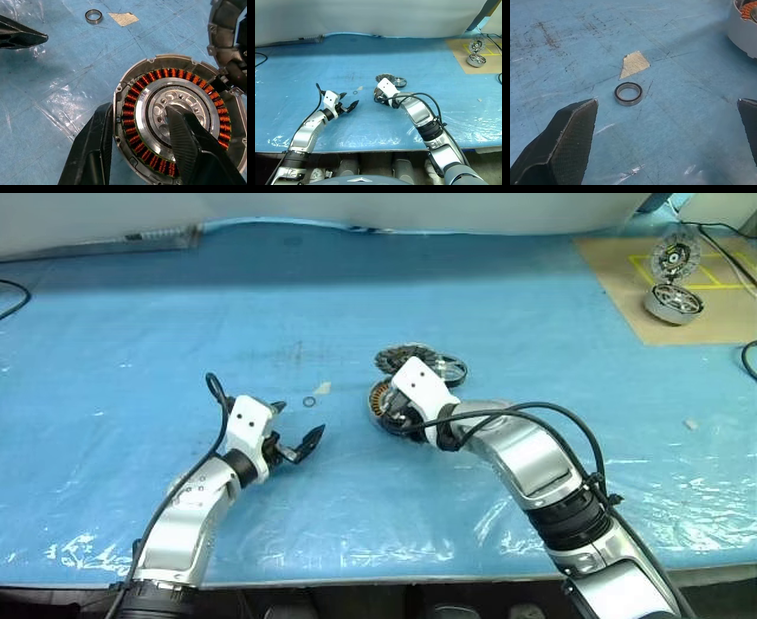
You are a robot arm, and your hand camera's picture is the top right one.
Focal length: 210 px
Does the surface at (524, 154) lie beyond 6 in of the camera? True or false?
false
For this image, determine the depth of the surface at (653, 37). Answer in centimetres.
20.2 cm
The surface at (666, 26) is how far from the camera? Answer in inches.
8.5 in
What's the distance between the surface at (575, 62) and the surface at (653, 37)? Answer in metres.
0.077 m
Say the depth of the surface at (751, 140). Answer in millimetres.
87 mm
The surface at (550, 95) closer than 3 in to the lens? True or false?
false
